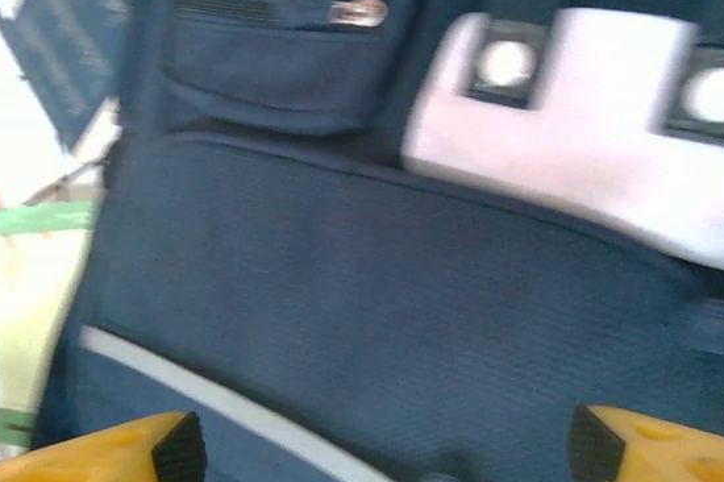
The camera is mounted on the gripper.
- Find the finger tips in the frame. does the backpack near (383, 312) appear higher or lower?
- Higher.
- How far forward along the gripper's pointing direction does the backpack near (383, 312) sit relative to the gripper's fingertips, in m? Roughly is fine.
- Approximately 0.08 m.
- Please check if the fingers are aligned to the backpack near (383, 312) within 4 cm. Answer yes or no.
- yes
